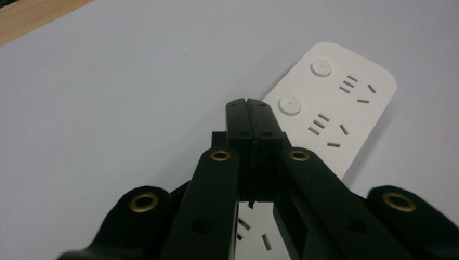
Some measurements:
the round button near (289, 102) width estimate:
0.6 inches
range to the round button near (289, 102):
6.2 inches
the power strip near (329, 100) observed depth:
6.3 inches
